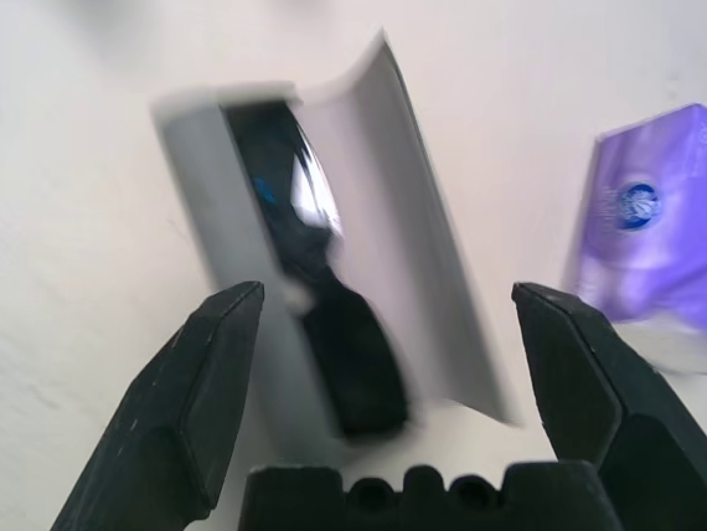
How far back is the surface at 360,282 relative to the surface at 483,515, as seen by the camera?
about 17.0 cm

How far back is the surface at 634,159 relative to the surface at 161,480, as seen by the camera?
about 19.9 cm

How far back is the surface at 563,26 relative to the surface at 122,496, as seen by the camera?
about 24.1 cm

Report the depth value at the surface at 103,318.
about 18.1 cm

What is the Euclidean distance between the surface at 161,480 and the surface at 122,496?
about 1.0 cm

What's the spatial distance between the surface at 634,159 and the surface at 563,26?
about 9.8 cm

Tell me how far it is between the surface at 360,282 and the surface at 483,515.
about 17.2 cm

